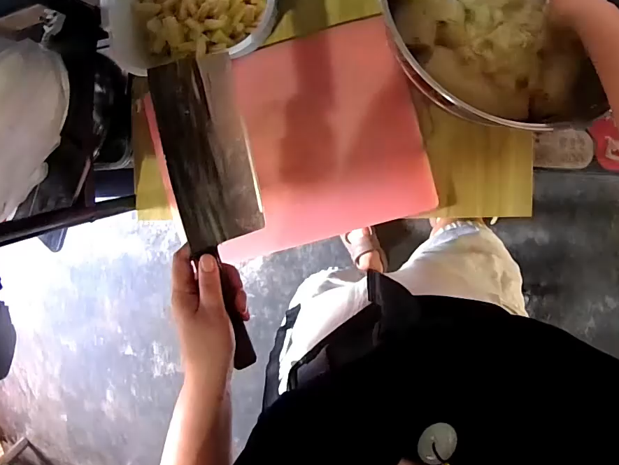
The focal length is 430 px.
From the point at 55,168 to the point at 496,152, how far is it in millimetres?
633

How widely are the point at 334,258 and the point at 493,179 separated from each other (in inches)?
30.50

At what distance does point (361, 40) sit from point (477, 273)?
0.354 metres

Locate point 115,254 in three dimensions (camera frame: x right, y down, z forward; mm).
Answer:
(-662, 80, 1358)

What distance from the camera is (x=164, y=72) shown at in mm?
350

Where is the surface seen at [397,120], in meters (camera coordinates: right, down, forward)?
(0.115, -0.150, 0.553)

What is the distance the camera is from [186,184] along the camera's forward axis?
1.211ft

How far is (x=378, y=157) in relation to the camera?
0.563 meters

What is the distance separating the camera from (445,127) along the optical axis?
55.9cm

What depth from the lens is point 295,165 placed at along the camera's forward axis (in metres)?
0.577

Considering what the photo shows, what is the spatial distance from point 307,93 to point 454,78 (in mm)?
200

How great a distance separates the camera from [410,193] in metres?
0.565

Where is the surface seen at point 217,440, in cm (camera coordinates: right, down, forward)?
(-9.1, 19.0, 35.8)

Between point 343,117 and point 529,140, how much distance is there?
0.263 metres

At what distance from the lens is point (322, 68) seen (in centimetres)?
55.3

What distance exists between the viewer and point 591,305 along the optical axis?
1166 millimetres

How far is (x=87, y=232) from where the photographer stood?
1.358m
